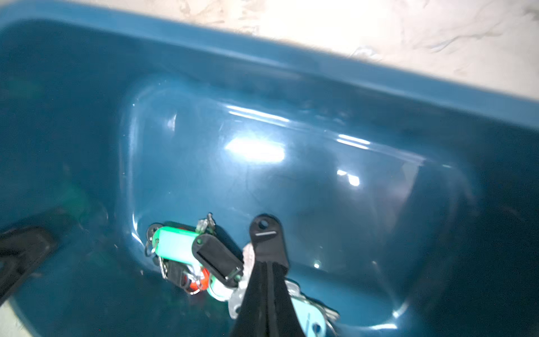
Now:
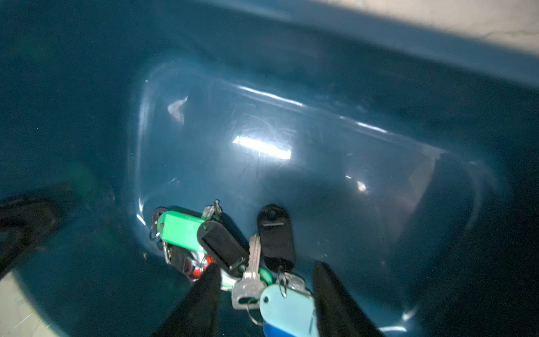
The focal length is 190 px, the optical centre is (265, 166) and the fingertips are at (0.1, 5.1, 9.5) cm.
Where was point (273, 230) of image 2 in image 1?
[265, 239]
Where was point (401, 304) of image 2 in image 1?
[391, 302]
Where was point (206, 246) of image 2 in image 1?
[201, 259]
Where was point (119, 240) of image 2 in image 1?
[115, 259]
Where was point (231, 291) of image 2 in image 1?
[228, 301]
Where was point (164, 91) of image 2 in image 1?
[153, 111]
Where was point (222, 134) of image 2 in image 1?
[211, 149]
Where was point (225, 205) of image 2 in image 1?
[218, 217]
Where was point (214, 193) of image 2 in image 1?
[206, 206]
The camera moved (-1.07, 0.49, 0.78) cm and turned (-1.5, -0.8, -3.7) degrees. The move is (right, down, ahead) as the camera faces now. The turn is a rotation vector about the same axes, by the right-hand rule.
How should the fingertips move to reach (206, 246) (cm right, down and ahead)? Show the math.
Same point in image 1: (201, 259)
Lens distortion: small
Corrected for the turn = (201, 259) rotated by (1.5, 0.8, 3.7) degrees = (199, 248)
Disparity in x = 199 - 206 = -7 px, too small to triangulate
Depth by eye ≈ 13.2 cm
Right of the camera ≈ -4.1 cm
Down from the camera ≈ 5.2 cm
From the fingertips = (right, down, depth) - fingertips = (-4.1, 5.2, 13.2) - (0.1, 5.1, 9.5) = (-4.2, 0.1, 3.7) cm
Between the fingers? no
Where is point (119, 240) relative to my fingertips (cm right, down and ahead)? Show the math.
Same point in image 1: (115, 259)
Lens distortion: small
Corrected for the turn = (115, 259) rotated by (1.5, 0.8, 3.7) degrees = (116, 242)
Disparity in x = 116 - 119 = -3 px, too small to triangulate
Depth by eye ≈ 13.7 cm
Right of the camera ≈ -10.6 cm
Down from the camera ≈ 5.0 cm
From the fingertips = (right, down, depth) - fingertips = (-10.6, 5.0, 13.7) - (0.1, 5.1, 9.5) = (-10.7, -0.1, 4.2) cm
Between the fingers? no
